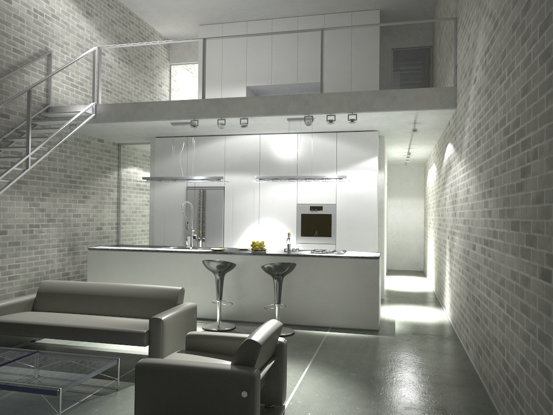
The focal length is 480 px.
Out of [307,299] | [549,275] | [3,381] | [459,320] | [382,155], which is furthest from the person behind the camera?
[382,155]

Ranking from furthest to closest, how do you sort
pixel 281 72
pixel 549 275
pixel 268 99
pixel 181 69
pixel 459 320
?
pixel 181 69 → pixel 281 72 → pixel 268 99 → pixel 459 320 → pixel 549 275

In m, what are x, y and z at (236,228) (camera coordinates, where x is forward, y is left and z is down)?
(8.81, 0.74, 0.39)

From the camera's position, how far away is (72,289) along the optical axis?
5510 mm

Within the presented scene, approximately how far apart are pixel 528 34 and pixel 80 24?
26.9 ft

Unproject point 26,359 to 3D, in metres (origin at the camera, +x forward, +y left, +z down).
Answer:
(4.10, 2.14, 1.30)

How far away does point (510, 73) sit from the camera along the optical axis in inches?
137

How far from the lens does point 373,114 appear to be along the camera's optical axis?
7.00 metres

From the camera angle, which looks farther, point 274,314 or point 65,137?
point 65,137

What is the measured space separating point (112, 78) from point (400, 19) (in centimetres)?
651

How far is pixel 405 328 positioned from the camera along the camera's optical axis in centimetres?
649

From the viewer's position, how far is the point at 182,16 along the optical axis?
10.9 meters

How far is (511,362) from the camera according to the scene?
11.1 feet

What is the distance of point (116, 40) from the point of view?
10062 millimetres

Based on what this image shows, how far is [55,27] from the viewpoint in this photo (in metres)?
8.26

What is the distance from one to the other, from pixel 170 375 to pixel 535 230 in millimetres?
2420

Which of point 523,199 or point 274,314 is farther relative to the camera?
point 274,314

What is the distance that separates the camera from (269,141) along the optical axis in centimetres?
870

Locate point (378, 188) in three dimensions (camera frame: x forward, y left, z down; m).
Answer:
(8.77, -1.86, -0.35)

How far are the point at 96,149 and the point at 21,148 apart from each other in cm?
260

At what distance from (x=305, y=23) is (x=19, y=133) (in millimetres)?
6435

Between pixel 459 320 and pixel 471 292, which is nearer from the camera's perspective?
pixel 471 292

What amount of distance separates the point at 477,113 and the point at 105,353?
4665mm
